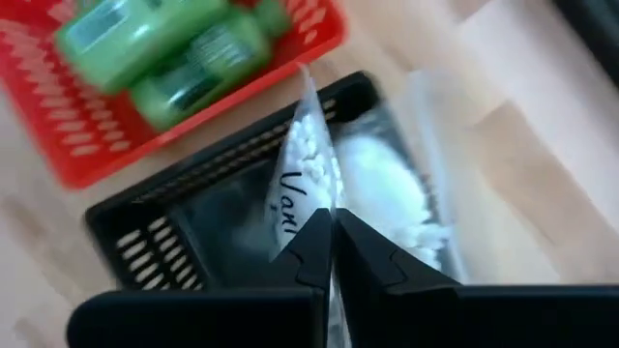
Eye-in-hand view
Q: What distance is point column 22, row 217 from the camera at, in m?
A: 0.210 metres
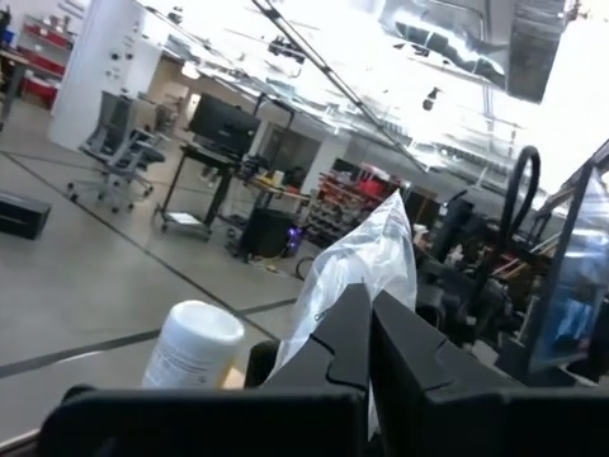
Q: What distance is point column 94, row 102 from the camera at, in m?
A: 4.882 metres
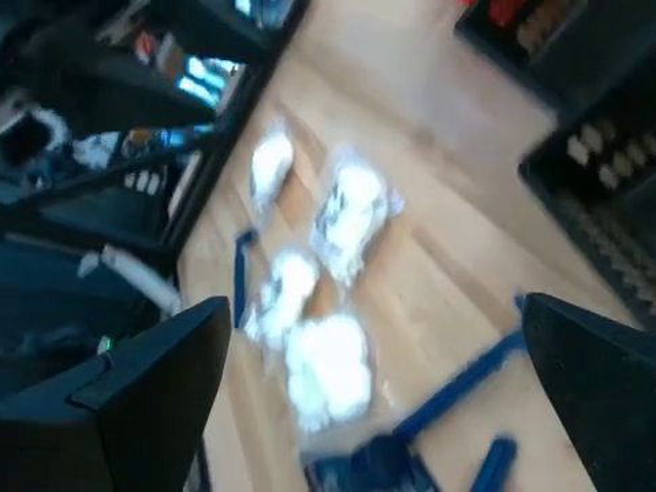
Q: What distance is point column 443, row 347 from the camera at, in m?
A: 0.261 metres
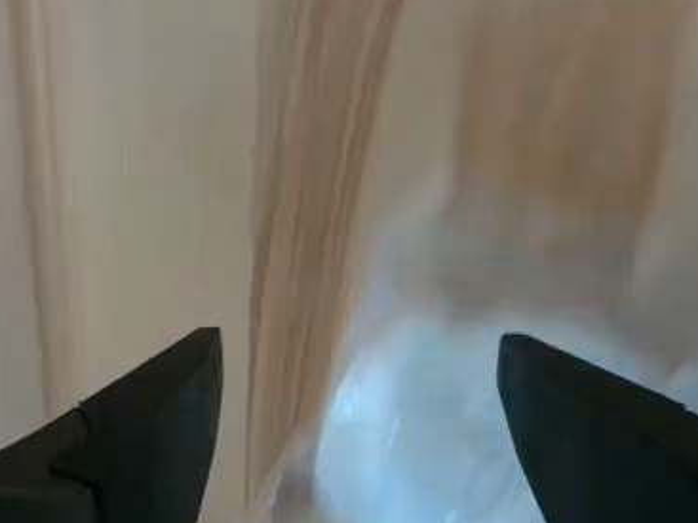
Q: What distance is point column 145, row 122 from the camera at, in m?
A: 0.137 metres
